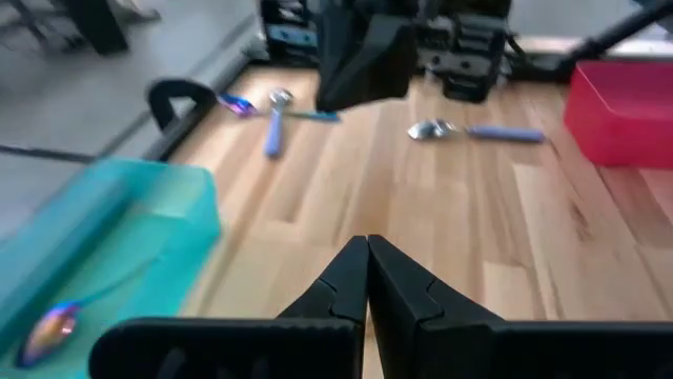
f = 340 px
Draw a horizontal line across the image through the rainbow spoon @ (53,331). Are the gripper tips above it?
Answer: Yes.
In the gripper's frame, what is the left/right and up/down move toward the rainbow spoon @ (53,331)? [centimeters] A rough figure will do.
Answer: 23 centimeters to the left / 13 centimeters down.
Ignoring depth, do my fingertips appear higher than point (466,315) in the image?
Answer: Yes.
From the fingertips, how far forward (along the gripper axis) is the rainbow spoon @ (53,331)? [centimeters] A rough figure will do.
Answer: 11 centimeters.
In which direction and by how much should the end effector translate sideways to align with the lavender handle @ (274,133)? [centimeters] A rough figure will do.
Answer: 9 centimeters to the left.
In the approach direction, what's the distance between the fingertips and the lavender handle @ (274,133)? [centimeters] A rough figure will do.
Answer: 35 centimeters.
